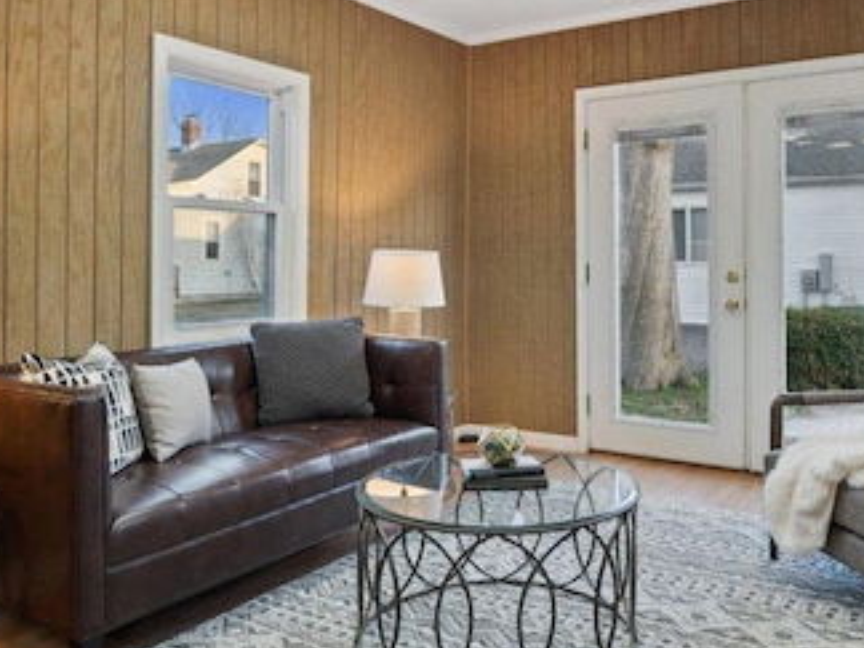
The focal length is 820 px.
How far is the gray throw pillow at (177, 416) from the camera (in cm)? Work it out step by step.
Edge pixels: (147, 364), (168, 460)
Physical size ~ 34.0 cm
Apparent size = sqrt((168 - 147)**2 + (460 - 364)**2) = 98 px
Depth = focal length * physical size / apparent size = 820 * 34.0 / 98 = 284.5 cm
